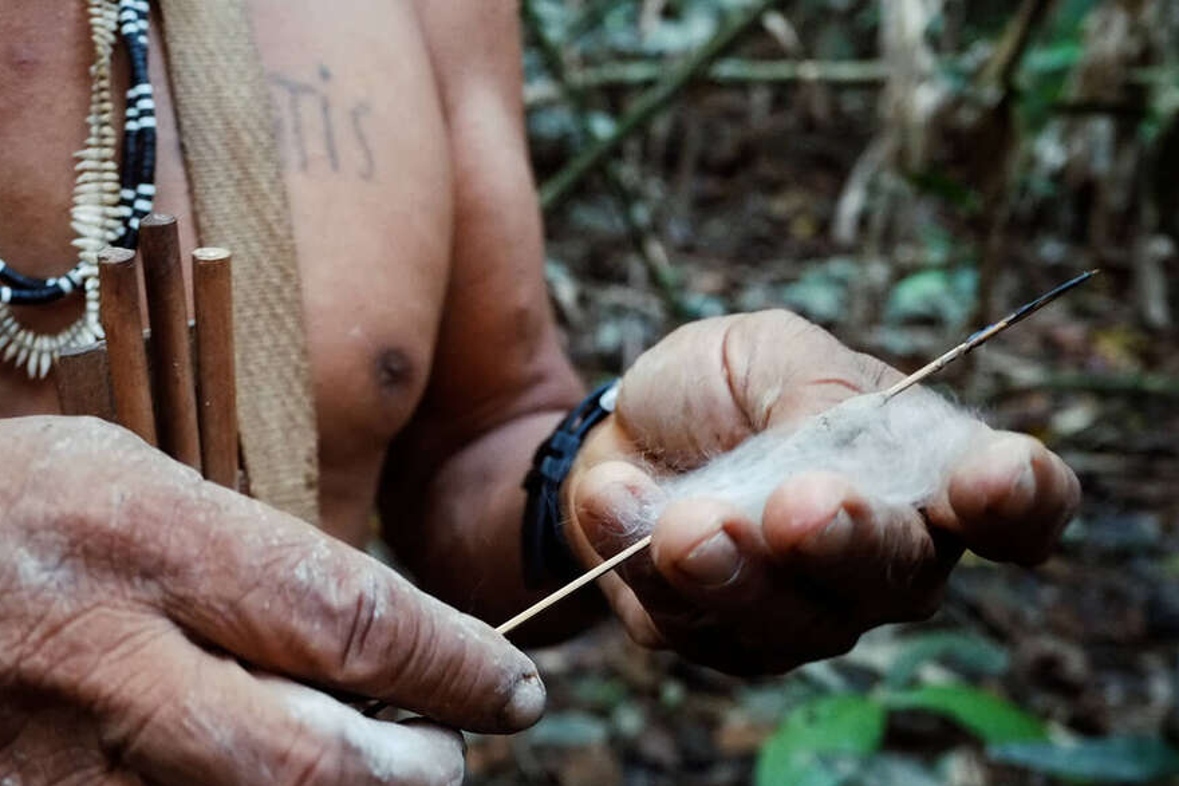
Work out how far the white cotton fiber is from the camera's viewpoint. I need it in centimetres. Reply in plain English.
Around 49 cm.

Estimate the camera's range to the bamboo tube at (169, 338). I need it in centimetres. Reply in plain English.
Maybe 48 cm.

